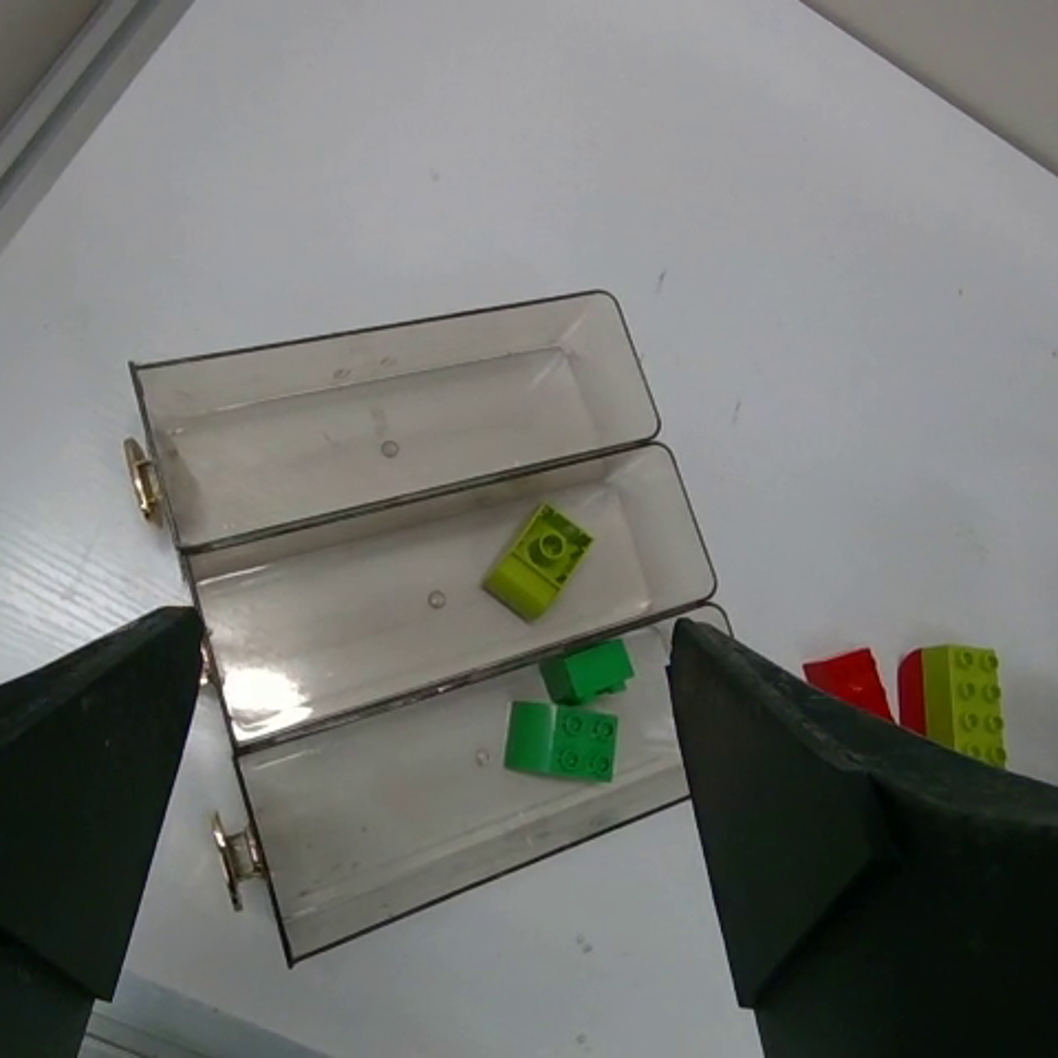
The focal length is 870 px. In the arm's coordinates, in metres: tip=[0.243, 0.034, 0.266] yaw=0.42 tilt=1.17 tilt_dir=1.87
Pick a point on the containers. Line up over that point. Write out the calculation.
Containers: at (375, 342)
Going straight down, the gripper lands at: (284, 720)
Error right in the image ~ 0.029 m
Error up in the image ~ 0.181 m
Image right, in the arm's axes = (cos(yaw), sin(yaw)) = (cos(0.42), sin(0.42)) = (0.913, 0.408)
Image up, in the arm's axes = (-sin(yaw), cos(yaw)) = (-0.408, 0.913)
Move = error right * image right + error up * image up = 0.029 * (0.913, 0.408) + 0.181 * (-0.408, 0.913) = (-0.047, 0.177) m
New position = tip + move = (0.243, 0.034) + (-0.047, 0.177) = (0.196, 0.211) m
Distance to move = sqrt((-0.047)**2 + 0.177**2) = 0.183 m
Lined up before the move (within 0.02 m)? 0.183 >= 0.02, so no
